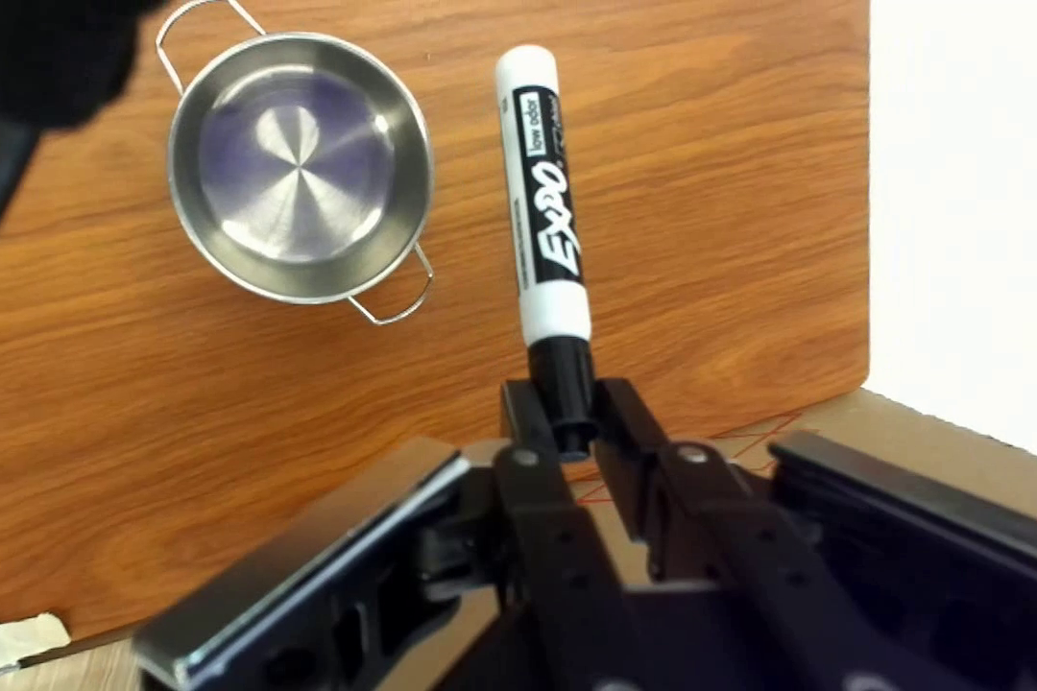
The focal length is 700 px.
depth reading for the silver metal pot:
0.31 m.
